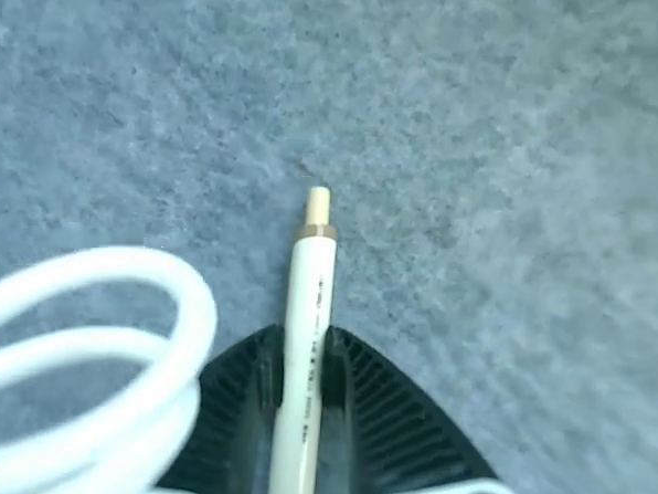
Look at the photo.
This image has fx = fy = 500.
Prompt: how far between the cream pen at x=315, y=270 and the surface at x=268, y=96
Report lengths in centimetres. A rough figure will do.
Response: 5

Prompt: From the camera, how far is the surface at x=512, y=353 (centimetres)? A rough figure will do.
Response: 12

